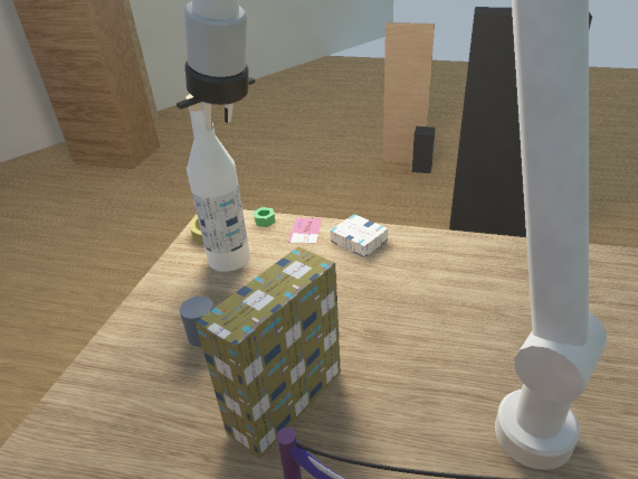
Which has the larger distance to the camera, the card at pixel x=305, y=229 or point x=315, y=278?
card at pixel x=305, y=229

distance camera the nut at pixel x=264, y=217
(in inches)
39.6

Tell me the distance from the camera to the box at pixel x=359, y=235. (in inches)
36.4

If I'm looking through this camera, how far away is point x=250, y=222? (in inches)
40.6

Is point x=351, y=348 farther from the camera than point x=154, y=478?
yes

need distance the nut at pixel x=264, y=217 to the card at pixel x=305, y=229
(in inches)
3.4

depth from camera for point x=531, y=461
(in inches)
22.0

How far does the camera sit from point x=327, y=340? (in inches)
25.2

